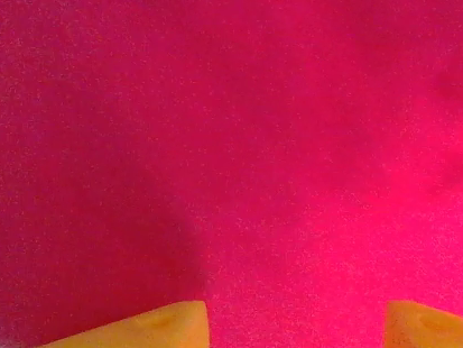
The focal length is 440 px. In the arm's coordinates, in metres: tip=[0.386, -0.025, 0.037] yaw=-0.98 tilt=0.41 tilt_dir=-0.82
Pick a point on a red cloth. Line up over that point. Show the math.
Red cloth: pixel (295, 109)
Going straight down, the gripper lands at: (266, 277)
Offset right in the image: about 0.008 m
Offset up in the image: about 0.042 m
Image right, in the arm's axes = (cos(yaw), sin(yaw)) = (cos(-0.98), sin(-0.98)) = (0.557, -0.830)
Image up, in the arm's axes = (-sin(yaw), cos(yaw)) = (0.830, 0.557)
Move = offset right * image right + offset up * image up = 0.008 * (0.557, -0.830) + 0.042 * (0.830, 0.557) = (0.039, 0.017) m
New position = tip + move = (0.386, -0.025) + (0.039, 0.017) = (0.425, -0.008) m
Length of the move = sqrt(0.039^2 + 0.017^2) = 0.043 m
Lined up before moving (within 0.02 m)? 0.043 >= 0.02, so no
